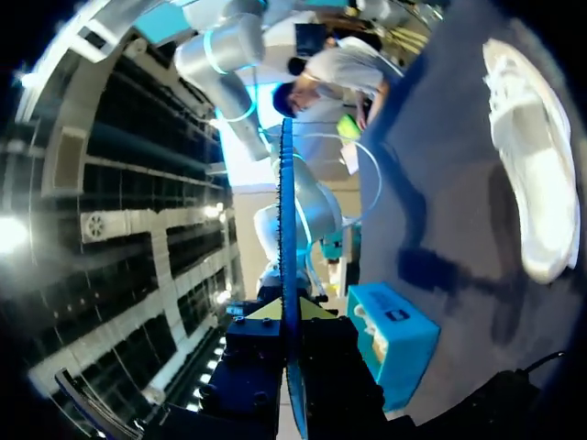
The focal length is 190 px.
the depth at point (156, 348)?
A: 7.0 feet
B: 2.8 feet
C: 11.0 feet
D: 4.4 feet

C: 11.0 feet

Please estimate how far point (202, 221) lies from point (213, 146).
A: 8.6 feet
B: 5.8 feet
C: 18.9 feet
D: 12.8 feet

A: 8.6 feet

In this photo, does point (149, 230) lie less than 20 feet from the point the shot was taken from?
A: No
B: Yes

B: Yes

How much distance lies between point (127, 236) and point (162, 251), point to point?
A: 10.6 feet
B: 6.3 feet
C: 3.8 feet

C: 3.8 feet

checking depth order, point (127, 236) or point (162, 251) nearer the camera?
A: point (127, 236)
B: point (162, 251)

A: point (127, 236)

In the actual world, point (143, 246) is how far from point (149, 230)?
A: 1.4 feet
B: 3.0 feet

A: 1.4 feet

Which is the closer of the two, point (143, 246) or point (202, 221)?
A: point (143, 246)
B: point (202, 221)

A: point (143, 246)

